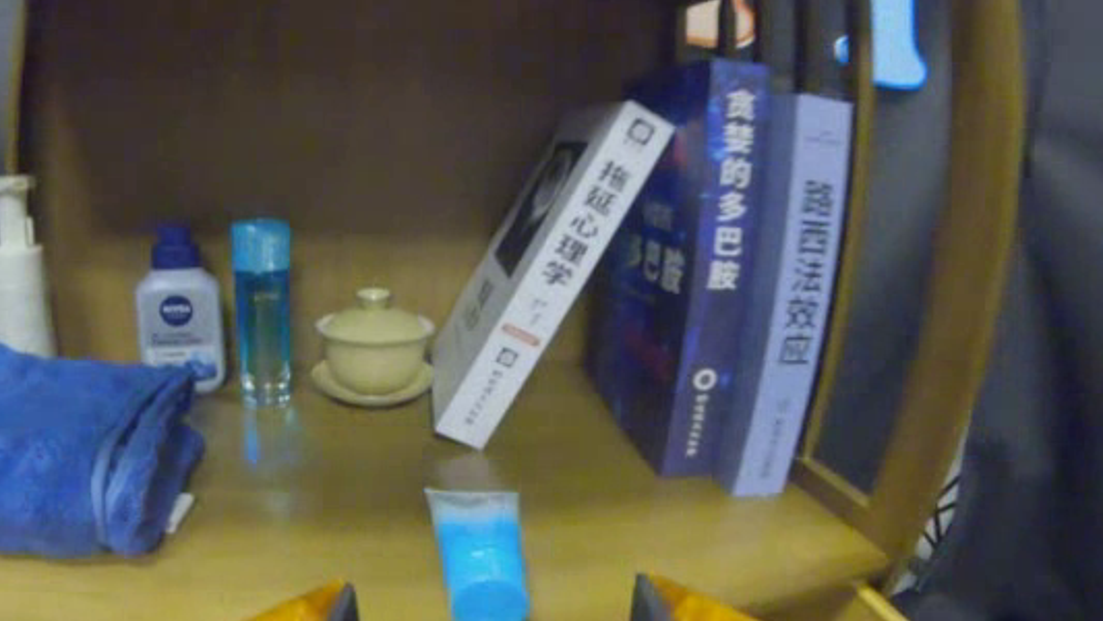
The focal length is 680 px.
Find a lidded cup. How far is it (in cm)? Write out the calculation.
Location: (375, 348)
Endpoints: (318, 345), (428, 350)
Apparent span = √((428 - 318)² + (350 - 345)²) = 110 px
Real span ≈ 7.4 cm
Distance = focal length · real span / apparent span = 680 · 7.4 / 110 = 45.7 cm
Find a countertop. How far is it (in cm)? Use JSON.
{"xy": [319, 518], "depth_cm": 31.8}
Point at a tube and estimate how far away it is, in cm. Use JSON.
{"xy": [481, 559], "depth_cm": 24.8}
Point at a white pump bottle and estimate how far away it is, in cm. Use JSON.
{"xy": [13, 268], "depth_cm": 36.9}
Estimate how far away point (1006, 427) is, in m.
0.845
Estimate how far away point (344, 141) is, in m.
0.488
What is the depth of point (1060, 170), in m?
0.702
